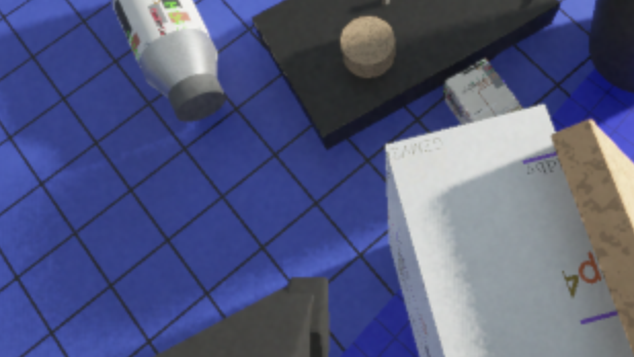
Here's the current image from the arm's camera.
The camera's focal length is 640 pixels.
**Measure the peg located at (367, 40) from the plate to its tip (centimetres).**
1.7 cm

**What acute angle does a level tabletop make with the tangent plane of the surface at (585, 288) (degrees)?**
0 degrees

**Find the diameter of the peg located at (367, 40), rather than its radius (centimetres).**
3.0 cm

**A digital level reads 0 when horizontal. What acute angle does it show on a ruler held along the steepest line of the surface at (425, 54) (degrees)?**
0 degrees

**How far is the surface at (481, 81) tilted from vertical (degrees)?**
90 degrees

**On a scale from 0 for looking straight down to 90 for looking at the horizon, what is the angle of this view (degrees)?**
17 degrees

